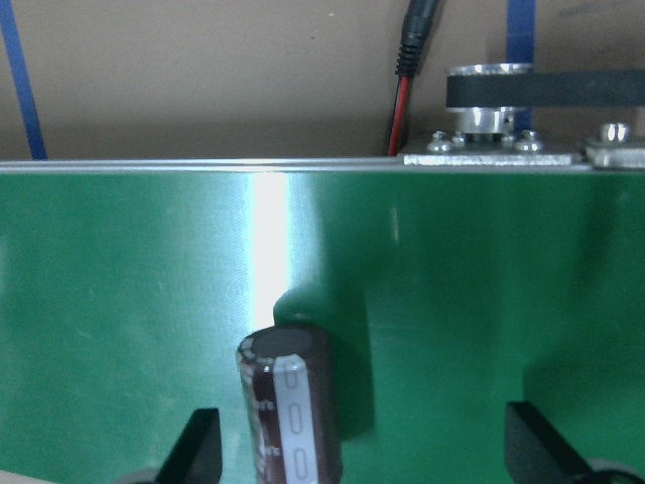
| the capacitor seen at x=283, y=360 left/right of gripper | Left. |
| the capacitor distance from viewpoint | 5.6 in. |
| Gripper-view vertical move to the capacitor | Up. |
